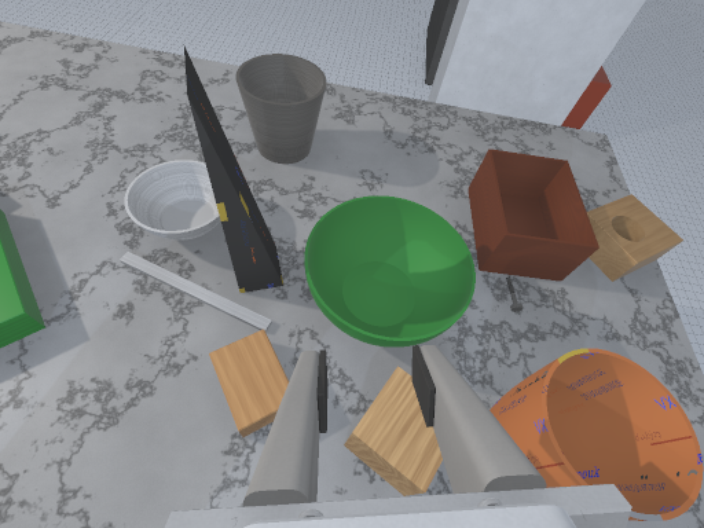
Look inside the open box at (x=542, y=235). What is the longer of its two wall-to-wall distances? 0.10 m
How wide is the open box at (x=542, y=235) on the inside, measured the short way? 0.07 m
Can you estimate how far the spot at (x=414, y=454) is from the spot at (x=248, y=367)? 0.12 m
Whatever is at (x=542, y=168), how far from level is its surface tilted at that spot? 90 degrees
